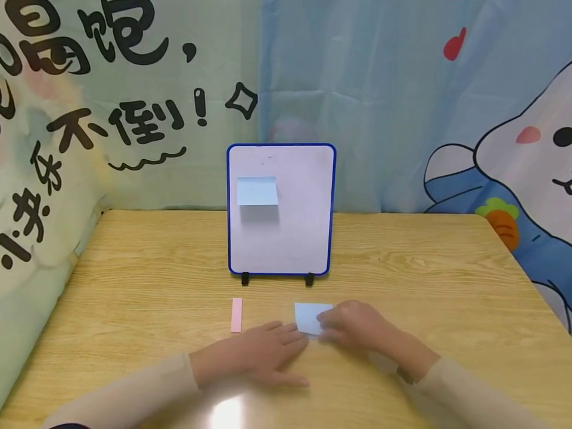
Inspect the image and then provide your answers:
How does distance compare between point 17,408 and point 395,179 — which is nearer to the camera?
point 17,408

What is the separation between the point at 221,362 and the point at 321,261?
11.73 inches

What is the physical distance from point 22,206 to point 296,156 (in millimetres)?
480

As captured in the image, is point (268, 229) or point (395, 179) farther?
point (395, 179)

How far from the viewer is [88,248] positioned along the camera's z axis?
2.222 feet

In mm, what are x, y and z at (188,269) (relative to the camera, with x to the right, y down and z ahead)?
(-221, 138, 666)

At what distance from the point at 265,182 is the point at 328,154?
0.14 metres

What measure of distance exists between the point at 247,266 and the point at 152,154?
0.34 metres

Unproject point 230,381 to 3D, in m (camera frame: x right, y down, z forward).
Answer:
(-0.084, 0.276, 0.445)

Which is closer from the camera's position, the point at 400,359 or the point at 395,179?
the point at 400,359

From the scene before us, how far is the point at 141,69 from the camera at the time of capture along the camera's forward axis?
0.49 metres

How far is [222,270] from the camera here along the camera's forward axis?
0.67m

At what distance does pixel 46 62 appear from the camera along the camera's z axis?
47.2 cm

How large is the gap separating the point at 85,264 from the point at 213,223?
1.036ft

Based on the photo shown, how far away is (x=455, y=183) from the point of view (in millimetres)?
793

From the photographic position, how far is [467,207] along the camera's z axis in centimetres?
85.3

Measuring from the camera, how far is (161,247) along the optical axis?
2.299ft

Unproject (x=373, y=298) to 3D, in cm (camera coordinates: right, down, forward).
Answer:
(17.7, 19.0, 64.9)

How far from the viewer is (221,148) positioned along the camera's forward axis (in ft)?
2.18

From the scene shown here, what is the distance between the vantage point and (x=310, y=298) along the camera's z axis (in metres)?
0.64

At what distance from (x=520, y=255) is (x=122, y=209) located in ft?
3.24
